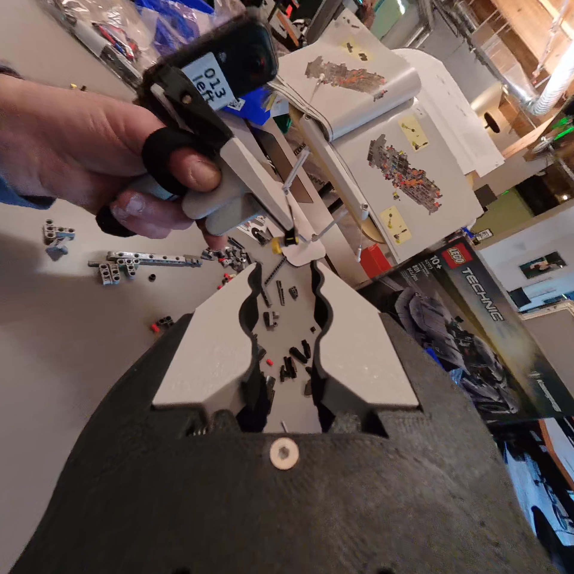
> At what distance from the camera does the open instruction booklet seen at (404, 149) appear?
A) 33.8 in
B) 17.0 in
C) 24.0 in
B
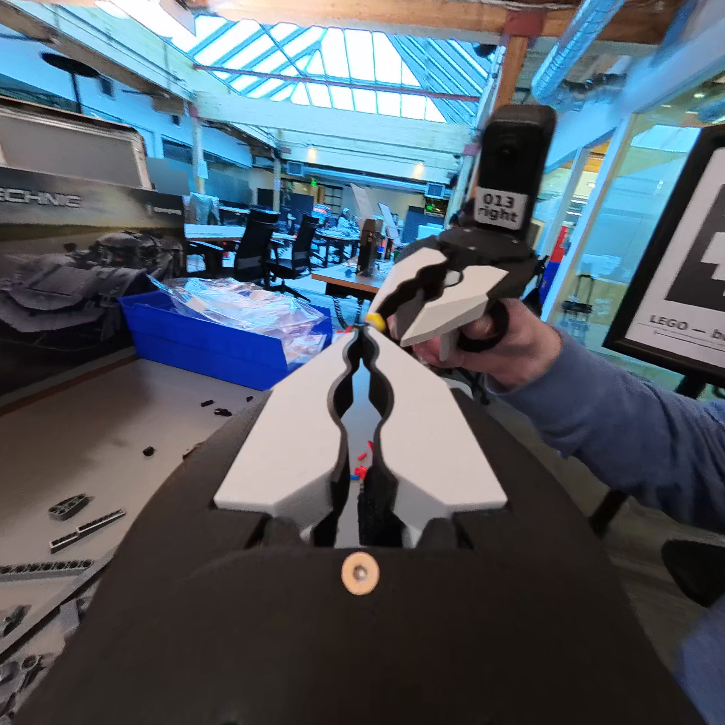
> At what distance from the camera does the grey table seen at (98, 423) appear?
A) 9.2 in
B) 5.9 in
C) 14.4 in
C
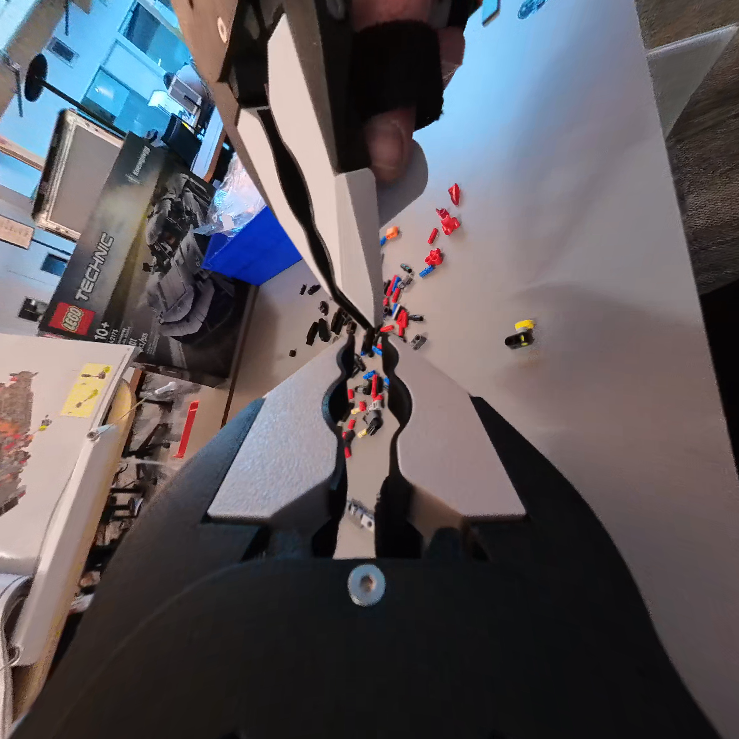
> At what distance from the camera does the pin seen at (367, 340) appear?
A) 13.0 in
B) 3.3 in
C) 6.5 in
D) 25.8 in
C
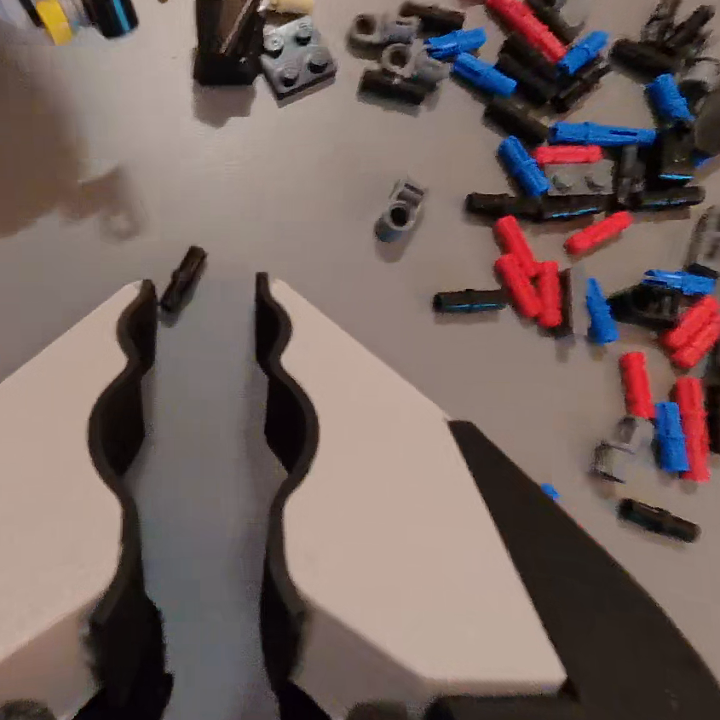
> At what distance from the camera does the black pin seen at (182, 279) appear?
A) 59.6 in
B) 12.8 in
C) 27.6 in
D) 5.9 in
D
